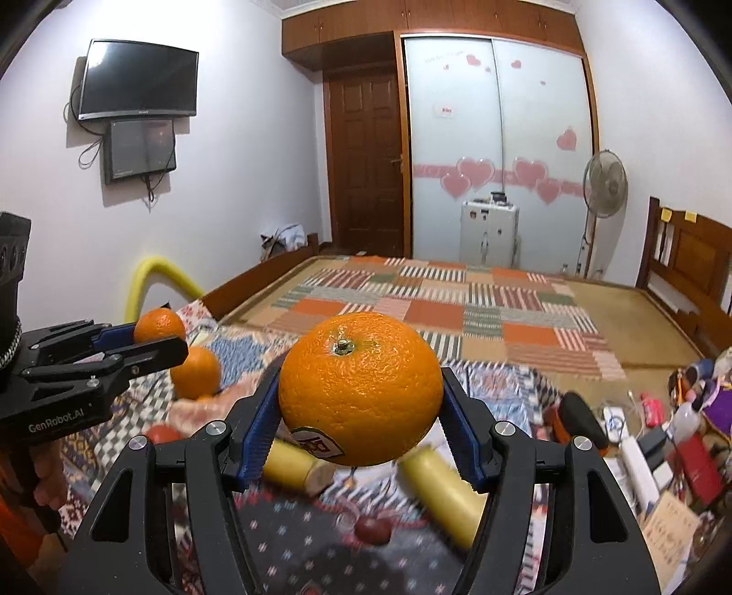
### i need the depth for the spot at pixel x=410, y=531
I'd say 16.1 cm.

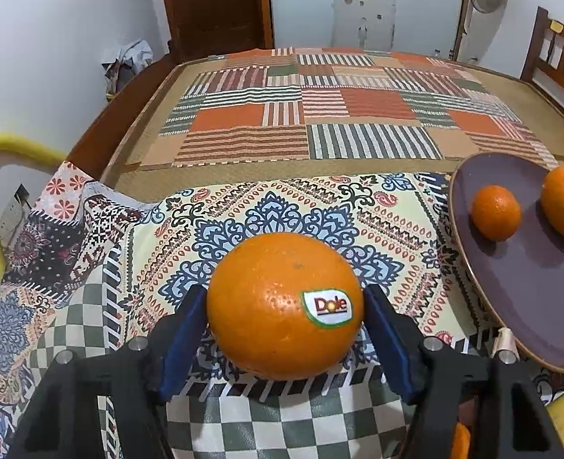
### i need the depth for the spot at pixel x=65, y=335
I'd say 13.1 cm.

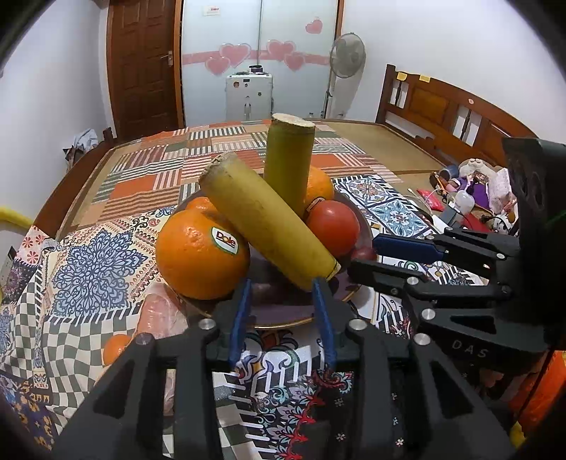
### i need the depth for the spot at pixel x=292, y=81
I'd say 175.1 cm.

